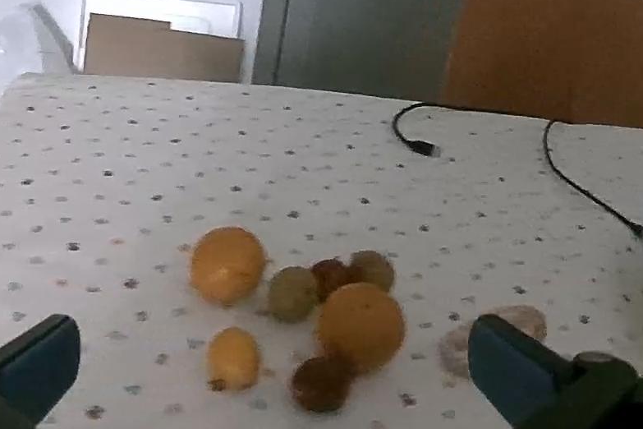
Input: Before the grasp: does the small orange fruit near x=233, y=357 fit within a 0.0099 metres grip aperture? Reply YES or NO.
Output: NO.
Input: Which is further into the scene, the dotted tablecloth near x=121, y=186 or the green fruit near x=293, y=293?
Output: The dotted tablecloth.
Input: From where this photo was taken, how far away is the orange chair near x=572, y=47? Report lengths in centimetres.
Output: Approx. 81.2 centimetres.
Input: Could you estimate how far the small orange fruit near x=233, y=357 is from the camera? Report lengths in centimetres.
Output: Approx. 25.8 centimetres.
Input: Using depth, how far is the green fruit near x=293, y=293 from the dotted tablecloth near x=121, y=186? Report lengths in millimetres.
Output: Approx. 154 millimetres.
